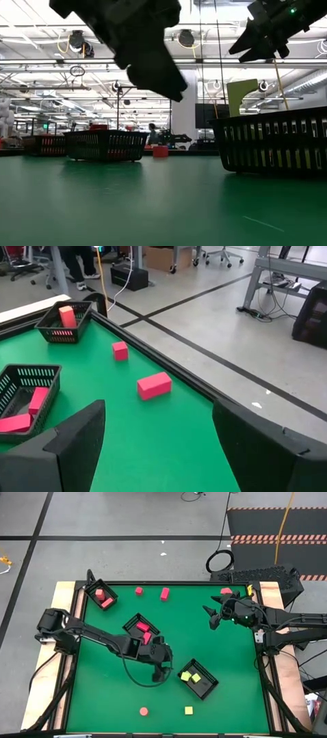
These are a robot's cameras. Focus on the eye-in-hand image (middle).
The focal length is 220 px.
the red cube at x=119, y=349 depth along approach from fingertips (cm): 38.7
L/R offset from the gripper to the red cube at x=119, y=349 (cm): left 5.2
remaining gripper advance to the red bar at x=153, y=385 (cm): 27.7
